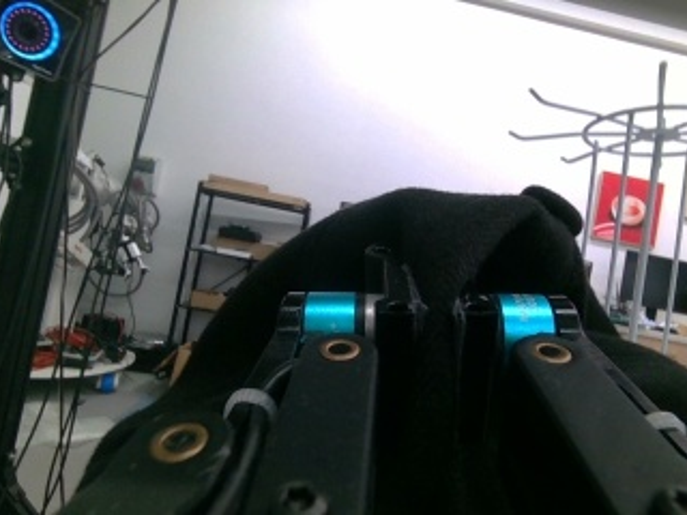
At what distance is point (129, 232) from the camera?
2.87 meters

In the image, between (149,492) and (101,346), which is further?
(101,346)

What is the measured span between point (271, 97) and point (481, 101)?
1.49 meters

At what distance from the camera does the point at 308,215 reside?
10.526 feet

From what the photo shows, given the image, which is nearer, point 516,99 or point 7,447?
point 7,447

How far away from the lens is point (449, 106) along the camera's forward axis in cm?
328.3

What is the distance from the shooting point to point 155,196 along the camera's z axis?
3.26m

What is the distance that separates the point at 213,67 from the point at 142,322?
5.919 feet

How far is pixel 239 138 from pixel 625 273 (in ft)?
9.38

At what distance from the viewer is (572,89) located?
329.1 cm

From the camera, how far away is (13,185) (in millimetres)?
1011

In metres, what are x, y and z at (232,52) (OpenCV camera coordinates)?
(-0.760, -1.419, 3.264)

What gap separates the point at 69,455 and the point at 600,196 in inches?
137.29

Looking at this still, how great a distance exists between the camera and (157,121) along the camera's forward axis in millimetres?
3269

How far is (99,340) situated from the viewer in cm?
272.8

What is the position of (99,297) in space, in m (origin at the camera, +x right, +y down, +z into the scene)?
(-1.577, 0.258, 3.115)

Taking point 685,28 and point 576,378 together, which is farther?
point 685,28
